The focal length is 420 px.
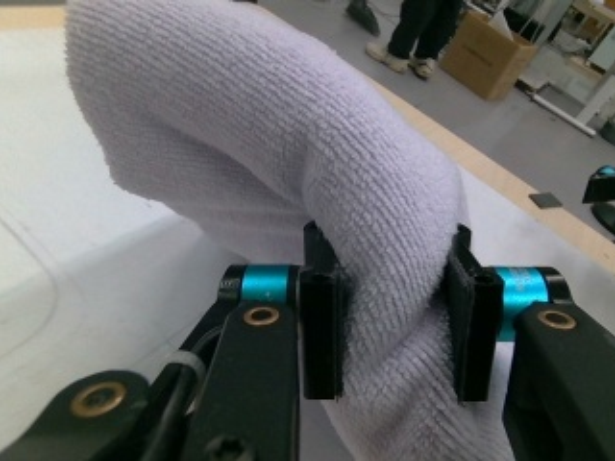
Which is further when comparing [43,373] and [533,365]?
[43,373]

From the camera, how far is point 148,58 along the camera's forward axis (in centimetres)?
9.1

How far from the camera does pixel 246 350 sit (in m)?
0.062

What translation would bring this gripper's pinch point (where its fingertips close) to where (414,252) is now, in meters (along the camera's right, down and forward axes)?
(0.002, -0.003, -0.029)

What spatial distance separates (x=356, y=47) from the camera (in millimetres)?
2462

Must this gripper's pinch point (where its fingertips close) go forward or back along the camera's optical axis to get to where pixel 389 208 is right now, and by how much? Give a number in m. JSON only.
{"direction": "back", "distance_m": 0.029}

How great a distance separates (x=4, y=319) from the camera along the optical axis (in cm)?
17.8

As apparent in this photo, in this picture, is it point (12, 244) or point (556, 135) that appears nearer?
point (12, 244)

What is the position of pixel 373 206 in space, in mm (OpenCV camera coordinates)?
(14, -5, 84)

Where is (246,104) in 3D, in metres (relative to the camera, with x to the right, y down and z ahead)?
(-0.012, -0.026, 0.089)

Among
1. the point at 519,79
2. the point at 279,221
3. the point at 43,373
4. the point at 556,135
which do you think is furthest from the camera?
the point at 519,79

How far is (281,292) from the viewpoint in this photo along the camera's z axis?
81mm

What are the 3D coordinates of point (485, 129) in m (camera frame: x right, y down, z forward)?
(0.969, -0.551, 2.197)

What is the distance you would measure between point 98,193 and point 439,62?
2851 millimetres

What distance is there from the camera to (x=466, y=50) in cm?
253.6

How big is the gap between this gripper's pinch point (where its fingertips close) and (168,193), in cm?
6.1

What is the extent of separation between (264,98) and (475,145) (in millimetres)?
2140

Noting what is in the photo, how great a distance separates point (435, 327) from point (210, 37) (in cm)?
7.6

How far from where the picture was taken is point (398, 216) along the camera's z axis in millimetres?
83

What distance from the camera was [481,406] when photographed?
81 mm

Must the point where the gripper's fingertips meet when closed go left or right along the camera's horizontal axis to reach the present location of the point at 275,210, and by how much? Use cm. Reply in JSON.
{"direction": "left", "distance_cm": 2.7}

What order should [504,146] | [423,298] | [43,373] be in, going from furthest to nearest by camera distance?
[504,146] > [43,373] > [423,298]

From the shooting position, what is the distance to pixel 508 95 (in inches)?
109.62

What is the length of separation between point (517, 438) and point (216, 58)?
0.306ft

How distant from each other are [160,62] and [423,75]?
2.595 meters

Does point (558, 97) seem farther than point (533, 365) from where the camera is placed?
Yes

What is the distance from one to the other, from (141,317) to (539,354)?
0.175 meters
